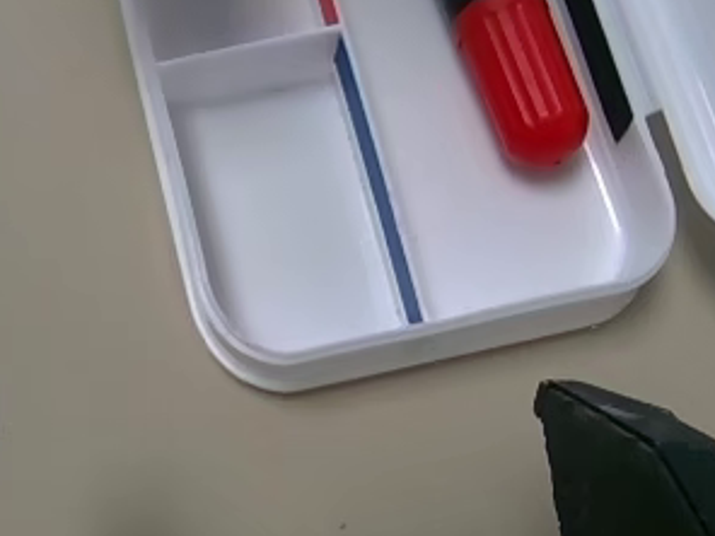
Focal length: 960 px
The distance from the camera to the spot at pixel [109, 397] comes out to 171 millimetres.
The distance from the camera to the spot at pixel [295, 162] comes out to 188 millimetres.
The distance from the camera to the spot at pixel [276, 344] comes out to 175 millimetres.
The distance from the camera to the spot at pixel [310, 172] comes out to 188 millimetres.
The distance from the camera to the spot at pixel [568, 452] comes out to 119 millimetres.
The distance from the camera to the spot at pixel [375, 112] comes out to 193 millimetres.
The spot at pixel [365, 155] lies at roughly 188 millimetres from the camera.
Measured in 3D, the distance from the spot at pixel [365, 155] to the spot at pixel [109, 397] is 67 millimetres.
